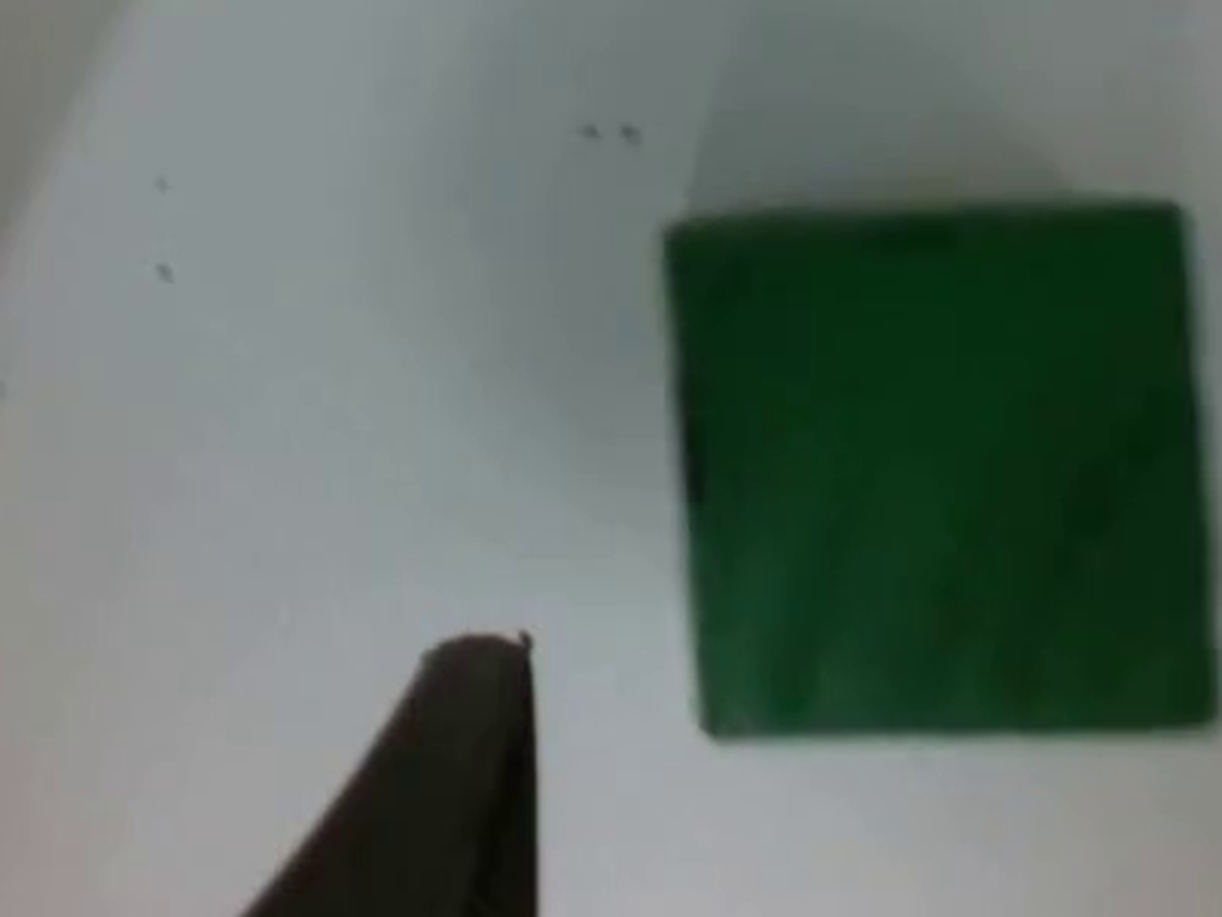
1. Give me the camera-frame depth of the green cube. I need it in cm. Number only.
17.3
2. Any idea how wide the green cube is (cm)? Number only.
4.8
